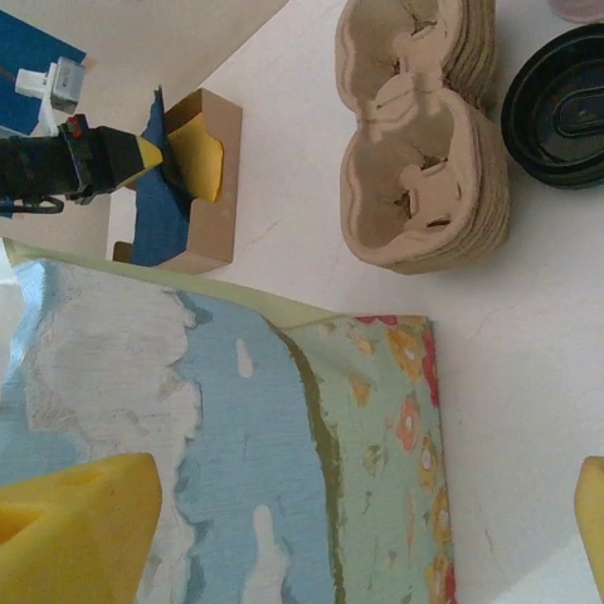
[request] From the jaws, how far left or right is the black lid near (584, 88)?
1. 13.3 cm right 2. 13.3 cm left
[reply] 1
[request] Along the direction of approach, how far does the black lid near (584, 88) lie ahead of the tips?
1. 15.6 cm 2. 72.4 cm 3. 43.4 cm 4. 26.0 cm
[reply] 4
